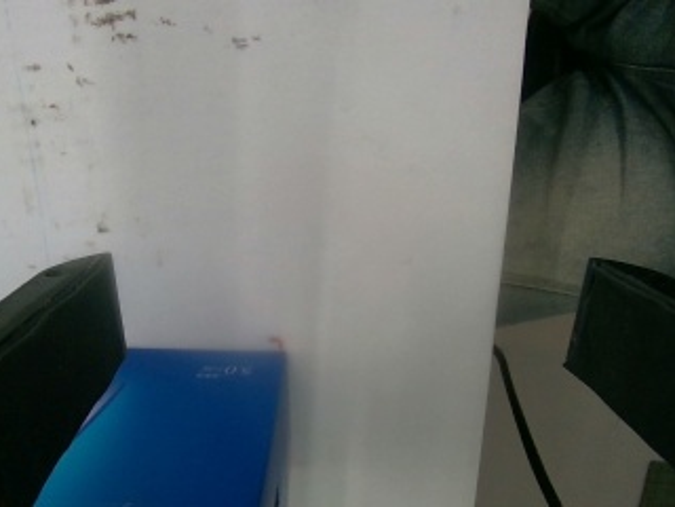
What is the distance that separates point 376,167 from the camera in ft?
0.92

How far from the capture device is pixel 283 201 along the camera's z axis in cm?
28.4

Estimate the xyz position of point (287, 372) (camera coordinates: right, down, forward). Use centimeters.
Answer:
(-3.5, 8.2, 31.5)

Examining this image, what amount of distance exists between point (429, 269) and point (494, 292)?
0.149 ft

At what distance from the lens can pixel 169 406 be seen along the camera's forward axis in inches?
9.60

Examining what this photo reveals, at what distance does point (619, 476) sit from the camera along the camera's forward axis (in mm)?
1153

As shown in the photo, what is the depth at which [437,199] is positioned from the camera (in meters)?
0.29

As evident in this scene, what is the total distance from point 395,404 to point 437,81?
0.21 m

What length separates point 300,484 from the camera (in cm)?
33.9

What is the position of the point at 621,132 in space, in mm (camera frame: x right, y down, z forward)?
(237, -102, 402)

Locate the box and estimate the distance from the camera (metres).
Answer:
(178, 421), 0.233 metres

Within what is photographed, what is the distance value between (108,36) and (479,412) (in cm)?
34.0

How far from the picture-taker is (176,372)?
27.8cm

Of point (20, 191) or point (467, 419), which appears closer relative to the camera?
point (20, 191)

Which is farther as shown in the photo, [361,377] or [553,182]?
[553,182]

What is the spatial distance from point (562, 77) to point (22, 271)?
0.50 meters

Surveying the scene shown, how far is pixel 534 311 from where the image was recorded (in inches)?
17.26
